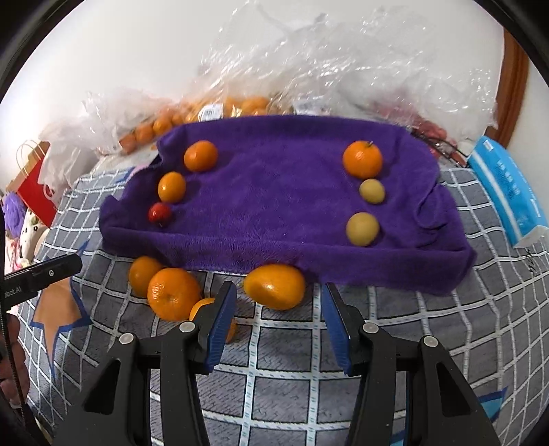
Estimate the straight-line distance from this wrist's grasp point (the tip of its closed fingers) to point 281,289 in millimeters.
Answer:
2

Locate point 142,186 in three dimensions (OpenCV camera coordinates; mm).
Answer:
(-154, -53, 200)

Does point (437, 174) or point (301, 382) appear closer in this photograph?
point (301, 382)

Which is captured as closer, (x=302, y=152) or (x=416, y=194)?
(x=416, y=194)

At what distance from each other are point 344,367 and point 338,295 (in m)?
0.038

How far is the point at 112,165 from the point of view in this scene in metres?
0.306

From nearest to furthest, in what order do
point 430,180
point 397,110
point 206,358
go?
point 206,358, point 430,180, point 397,110

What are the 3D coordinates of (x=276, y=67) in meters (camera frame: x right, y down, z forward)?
(-0.004, -0.267, 0.263)

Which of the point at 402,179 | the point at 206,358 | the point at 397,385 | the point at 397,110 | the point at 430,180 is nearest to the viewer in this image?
the point at 206,358

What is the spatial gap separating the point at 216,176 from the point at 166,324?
0.548ft

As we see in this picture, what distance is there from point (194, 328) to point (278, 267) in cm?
7.4

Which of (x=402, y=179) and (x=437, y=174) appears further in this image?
(x=402, y=179)

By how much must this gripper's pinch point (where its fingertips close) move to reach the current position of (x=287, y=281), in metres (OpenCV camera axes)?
(0.004, -0.007, 0.002)

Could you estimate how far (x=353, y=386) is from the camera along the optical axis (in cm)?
10.7

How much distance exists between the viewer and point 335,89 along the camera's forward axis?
0.234m

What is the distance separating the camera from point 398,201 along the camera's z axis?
7.47 inches

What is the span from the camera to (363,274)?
0.458 ft

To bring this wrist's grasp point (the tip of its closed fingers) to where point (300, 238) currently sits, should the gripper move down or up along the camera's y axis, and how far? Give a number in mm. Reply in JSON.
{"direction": "up", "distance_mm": 33}

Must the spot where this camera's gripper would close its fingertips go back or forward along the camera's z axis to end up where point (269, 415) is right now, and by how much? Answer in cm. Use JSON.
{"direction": "back", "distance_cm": 3.0}

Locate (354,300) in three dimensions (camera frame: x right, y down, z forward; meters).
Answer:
(0.056, 0.049, 0.143)

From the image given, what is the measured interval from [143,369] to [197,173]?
8.89 inches

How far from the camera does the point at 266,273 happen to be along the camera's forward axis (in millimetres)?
136

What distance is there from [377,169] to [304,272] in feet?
0.442

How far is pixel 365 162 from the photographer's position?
0.627 ft

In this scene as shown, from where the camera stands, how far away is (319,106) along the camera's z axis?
10.34 inches

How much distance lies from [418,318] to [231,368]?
5.53 inches

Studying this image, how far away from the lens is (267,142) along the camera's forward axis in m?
0.265
